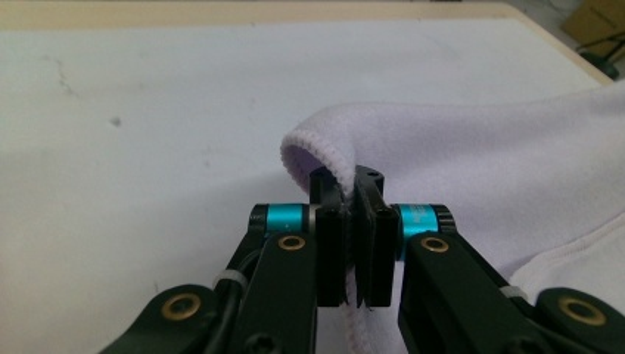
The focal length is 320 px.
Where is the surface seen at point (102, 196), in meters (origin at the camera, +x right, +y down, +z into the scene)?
(-0.103, 0.010, 0.156)

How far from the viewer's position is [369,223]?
0.080 m

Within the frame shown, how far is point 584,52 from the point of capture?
217.6 centimetres

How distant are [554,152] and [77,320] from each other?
0.278 meters

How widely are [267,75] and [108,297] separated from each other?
17.5 centimetres

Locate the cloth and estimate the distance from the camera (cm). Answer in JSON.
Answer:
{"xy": [472, 158], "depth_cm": 18.7}

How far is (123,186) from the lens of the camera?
16.2 centimetres

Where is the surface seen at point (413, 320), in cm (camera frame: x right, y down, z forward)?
(2.3, 3.3, 7.3)

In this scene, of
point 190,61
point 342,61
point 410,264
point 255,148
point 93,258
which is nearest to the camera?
point 410,264

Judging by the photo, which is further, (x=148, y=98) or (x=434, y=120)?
(x=148, y=98)

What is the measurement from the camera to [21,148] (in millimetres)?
160

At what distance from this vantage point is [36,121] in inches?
6.71

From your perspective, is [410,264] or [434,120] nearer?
[410,264]

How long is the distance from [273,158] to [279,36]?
136 millimetres

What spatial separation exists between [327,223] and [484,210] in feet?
0.452

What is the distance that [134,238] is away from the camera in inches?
5.85

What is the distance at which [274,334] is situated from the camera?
4.9cm

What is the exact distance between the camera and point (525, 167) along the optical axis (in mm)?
199
